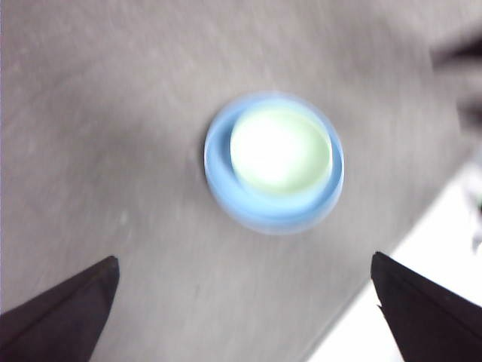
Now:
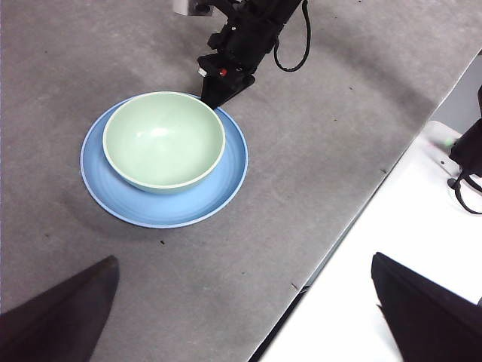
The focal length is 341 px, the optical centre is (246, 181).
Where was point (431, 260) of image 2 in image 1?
hidden
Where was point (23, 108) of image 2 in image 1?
[66, 142]
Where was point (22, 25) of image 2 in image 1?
[57, 35]
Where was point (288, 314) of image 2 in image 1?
out of view
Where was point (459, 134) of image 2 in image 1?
out of view
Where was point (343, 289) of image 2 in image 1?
[352, 347]
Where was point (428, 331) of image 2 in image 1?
on the gripper
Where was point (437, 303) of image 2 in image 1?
on the gripper
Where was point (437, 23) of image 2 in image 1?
out of view
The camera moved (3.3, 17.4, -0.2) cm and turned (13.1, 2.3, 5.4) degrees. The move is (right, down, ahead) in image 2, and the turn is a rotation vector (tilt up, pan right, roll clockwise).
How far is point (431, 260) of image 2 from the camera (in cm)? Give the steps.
Same point in image 1: hidden, so can't triangulate
Depth by eye ≈ 43.1 cm
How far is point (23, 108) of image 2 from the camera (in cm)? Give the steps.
Same point in image 1: (66, 142)
Lens distortion: small
With the camera's turn undone = (66, 142) rotated by (-13.1, -2.3, -5.4) degrees = (48, 239)
Parallax in y = 239 - 108 = 131 px
Pixels from centre = 239 - 181 = 58 px
Depth = (focal length × move down - pixels from centre × move ahead) / parallax = (341 × 17.4 - 58 × (-0.2)) / 131 = (5933.4 - (-11.6)) / 131 = 5945 / 131 = 45.4 cm
